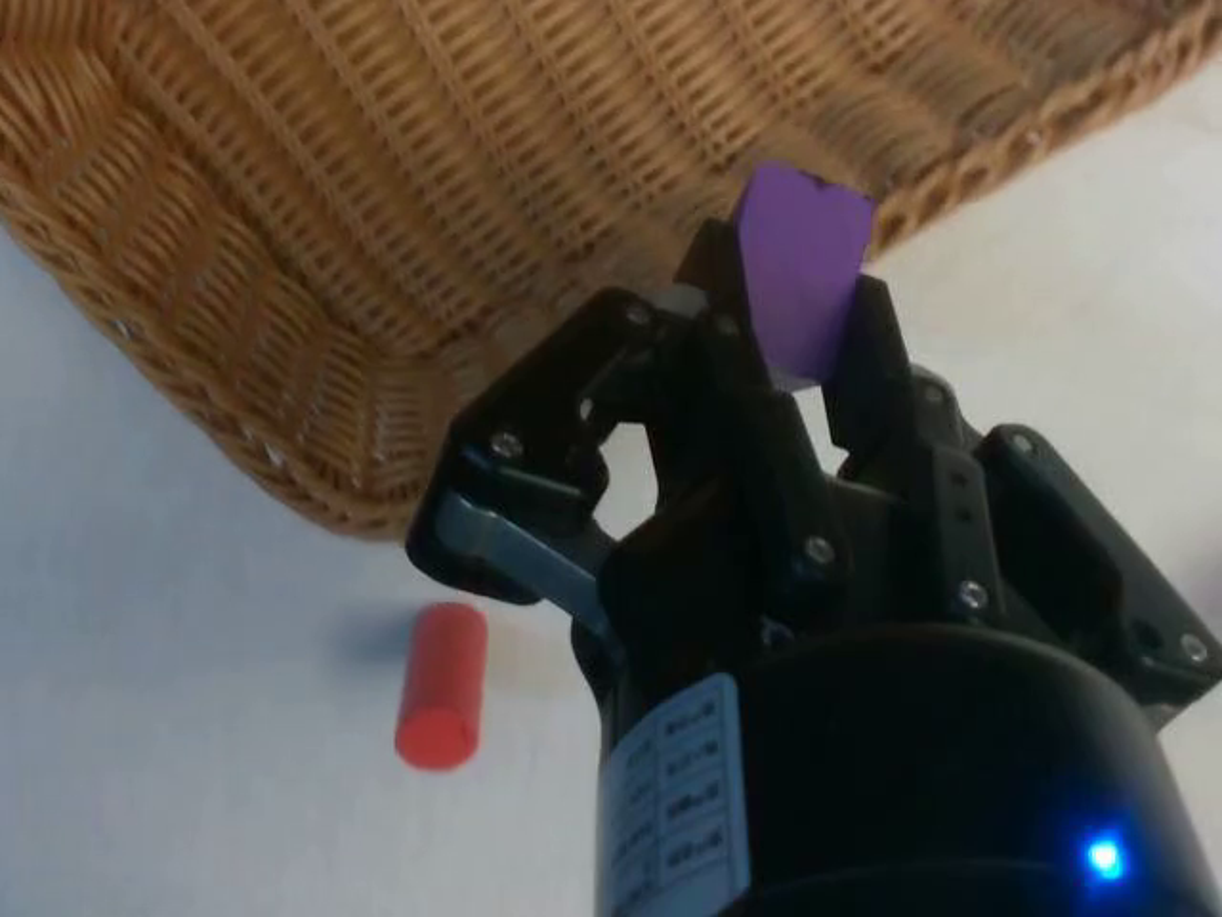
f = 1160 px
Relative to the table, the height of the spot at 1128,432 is 0 cm.
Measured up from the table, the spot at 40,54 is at 3 cm.
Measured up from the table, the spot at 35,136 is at 5 cm.
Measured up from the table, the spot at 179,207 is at 3 cm.
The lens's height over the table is 36 cm.
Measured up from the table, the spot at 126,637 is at 0 cm.
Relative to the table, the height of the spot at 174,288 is 5 cm.
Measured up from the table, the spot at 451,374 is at 3 cm.
